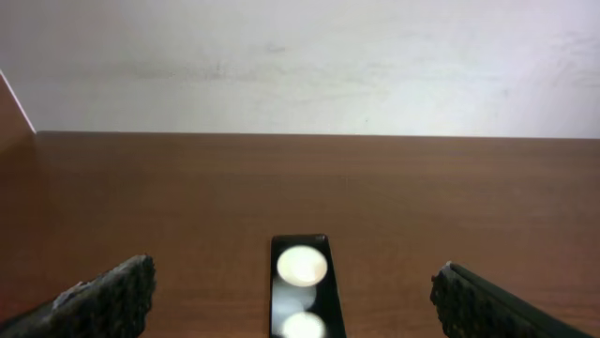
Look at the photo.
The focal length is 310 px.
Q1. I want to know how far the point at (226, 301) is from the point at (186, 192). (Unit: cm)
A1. 21.1 cm

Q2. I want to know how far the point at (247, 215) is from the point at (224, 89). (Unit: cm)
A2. 28.5 cm

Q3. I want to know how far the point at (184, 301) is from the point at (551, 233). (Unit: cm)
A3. 46.0 cm

